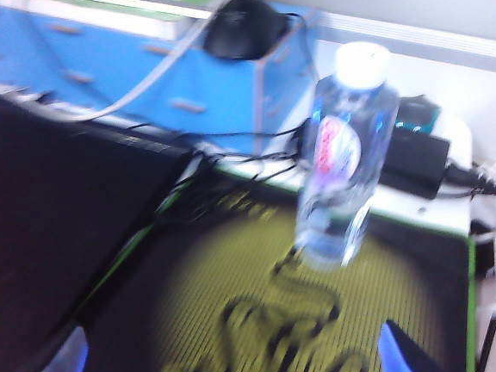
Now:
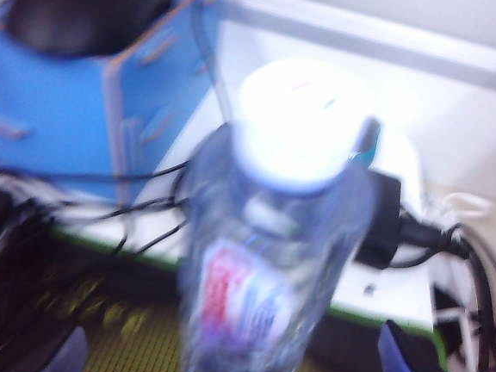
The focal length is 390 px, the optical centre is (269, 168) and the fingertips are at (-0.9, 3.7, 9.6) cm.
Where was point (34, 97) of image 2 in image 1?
[212, 86]
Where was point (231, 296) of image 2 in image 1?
[331, 146]
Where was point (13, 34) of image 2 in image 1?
[206, 50]
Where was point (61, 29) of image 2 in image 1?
[232, 45]
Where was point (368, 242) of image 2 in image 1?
[419, 176]
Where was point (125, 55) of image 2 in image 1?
[266, 58]
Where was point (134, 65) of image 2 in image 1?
[271, 63]
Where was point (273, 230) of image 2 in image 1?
[350, 109]
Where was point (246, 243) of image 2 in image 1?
[338, 116]
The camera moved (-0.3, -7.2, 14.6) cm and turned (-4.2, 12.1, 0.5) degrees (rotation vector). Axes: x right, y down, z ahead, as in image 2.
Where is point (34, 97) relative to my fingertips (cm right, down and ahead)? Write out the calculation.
In image 1: (212, 86)
Lens distortion: small
Corrected for the turn = (212, 86) rotated by (4.2, -12.1, -0.5) degrees = (121, 51)
Parallax in x = 121 - 34 = 87 px
Pixels from centre = 121 - 269 = -148 px
Depth = (focal length * move right - pixels from centre * move ahead) / parallax = (390 * (-0.3) - (-148) * 14.6) / 87 = (-117 - (-2160.8)) / 87 = 2043.8 / 87 = 23.5 cm
Right of the camera: about -14.0 cm
Down from the camera: about -4.2 cm
From the fingertips = (right, down, depth) - fingertips = (-14.0, -4.2, 23.5) - (-0.9, 3.7, 9.6) = (-13.1, -7.9, 13.9) cm
Between the fingers? no
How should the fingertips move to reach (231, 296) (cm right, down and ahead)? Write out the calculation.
In image 1: (331, 146)
Lens distortion: small
Corrected for the turn = (331, 146) rotated by (4.2, -12.1, -0.5) degrees = (248, 117)
Parallax in y = 117 - 296 = -179 px
Pixels from centre = 117 - 168 = -51 px
Depth = (focal length * move down - pixels from centre * move ahead) / parallax = (390 * (-7.2) - (-51) * 14.6) / (-179) = (-2808 - (-744.6)) / (-179) = -2063.4 / (-179) = 11.5 cm
Right of the camera = (x - centre x) * depth / focal length = (231 - 269) * 11.5 / 390 = -1.1 cm
Down from the camera = (y - centre y) * depth / focal length = (296 - 168) * 11.5 / 390 = 3.8 cm
From the fingertips = (right, down, depth) - fingertips = (-1.1, 3.8, 11.5) - (-0.9, 3.7, 9.6) = (-0.2, 0.1, 1.9) cm
Between the fingers? no
